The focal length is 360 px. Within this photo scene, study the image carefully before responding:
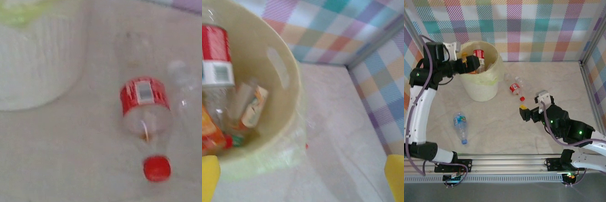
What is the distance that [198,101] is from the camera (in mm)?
518

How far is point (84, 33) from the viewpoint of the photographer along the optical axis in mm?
500

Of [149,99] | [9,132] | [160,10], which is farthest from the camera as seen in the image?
[160,10]

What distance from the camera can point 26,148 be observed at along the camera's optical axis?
47.3 cm

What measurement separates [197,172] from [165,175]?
65 millimetres

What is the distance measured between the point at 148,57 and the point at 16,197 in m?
0.299

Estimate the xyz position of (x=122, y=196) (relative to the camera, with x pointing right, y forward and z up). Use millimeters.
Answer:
(24, 435, -110)

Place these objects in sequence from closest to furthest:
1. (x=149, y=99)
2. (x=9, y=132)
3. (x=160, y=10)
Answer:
(x=149, y=99), (x=9, y=132), (x=160, y=10)

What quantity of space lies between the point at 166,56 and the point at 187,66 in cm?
6.8

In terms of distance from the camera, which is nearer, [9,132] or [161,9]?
[9,132]

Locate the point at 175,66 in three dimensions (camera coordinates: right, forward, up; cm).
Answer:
(11.0, 53.9, 5.3)

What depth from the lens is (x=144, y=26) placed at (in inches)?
25.37

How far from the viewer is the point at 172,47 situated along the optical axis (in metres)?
0.606

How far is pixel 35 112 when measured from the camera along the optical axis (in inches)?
20.22

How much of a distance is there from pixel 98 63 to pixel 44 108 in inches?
4.85

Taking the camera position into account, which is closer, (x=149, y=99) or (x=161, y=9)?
(x=149, y=99)

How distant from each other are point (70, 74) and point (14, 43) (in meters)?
0.125

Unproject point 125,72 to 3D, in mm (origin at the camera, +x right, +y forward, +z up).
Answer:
(37, 565, 46)

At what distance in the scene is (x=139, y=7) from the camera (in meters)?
0.684

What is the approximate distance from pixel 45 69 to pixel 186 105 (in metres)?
0.203

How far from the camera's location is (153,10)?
67.7cm

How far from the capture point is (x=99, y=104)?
20.62 inches
